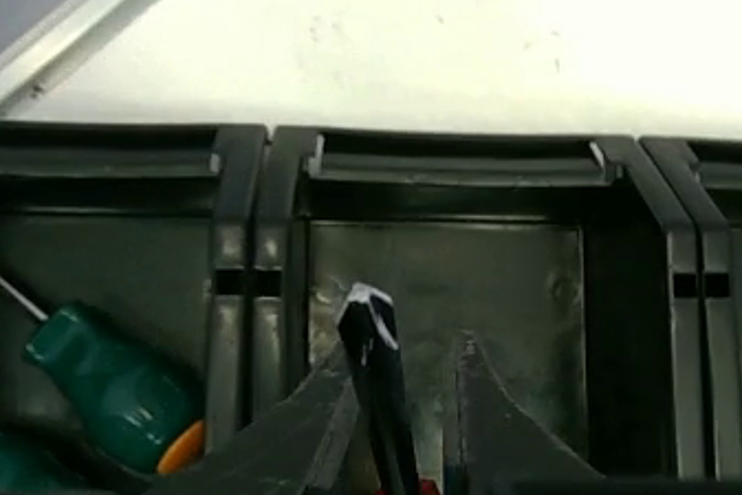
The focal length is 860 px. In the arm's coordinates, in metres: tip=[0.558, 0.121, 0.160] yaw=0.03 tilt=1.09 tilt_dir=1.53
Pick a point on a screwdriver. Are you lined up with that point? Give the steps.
Screwdriver: pixel (135, 399)
Spot straight below the gripper: (373, 388)
Gap right in the image ≈ -0.072 m
Gap up in the image ≈ -0.005 m
Image right, in the arm's axes = (cos(yaw), sin(yaw)) = (cos(0.03), sin(0.03)) = (1.000, 0.030)
Image up, in the arm's axes = (-sin(yaw), cos(yaw)) = (-0.030, 1.000)
Move = gap right · image right + gap up · image up = -0.072 · (1.000, 0.030) + (-0.005) · (-0.030, 1.000) = (-0.072, -0.007) m
New position = tip + move = (0.558, 0.121) + (-0.072, -0.007) = (0.486, 0.114) m
Length of the move = √((-0.072)² + (-0.007)²) = 0.072 m
Lined up (within 0.02 m)? 0.072 ≥ 0.02, so no
